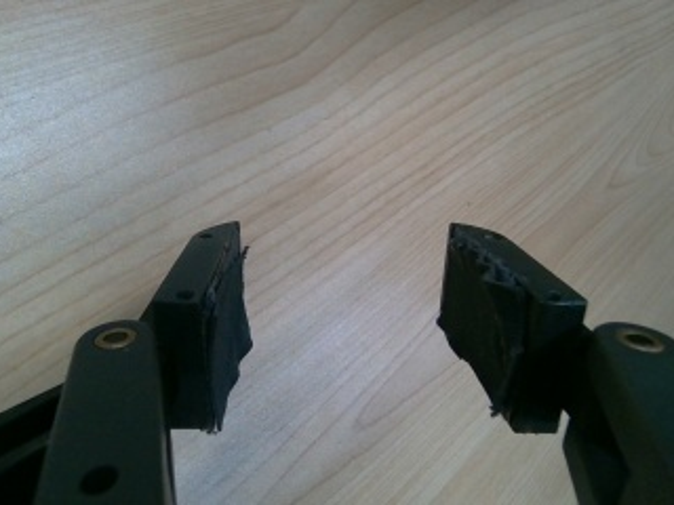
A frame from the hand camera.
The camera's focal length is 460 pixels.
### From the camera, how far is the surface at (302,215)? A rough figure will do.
Roughly 15 centimetres

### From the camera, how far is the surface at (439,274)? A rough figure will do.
Roughly 18 centimetres

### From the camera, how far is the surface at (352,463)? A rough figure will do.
Roughly 15 centimetres

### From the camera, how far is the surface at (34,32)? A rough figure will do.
Roughly 11 centimetres

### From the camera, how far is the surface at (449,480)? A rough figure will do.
Roughly 18 centimetres

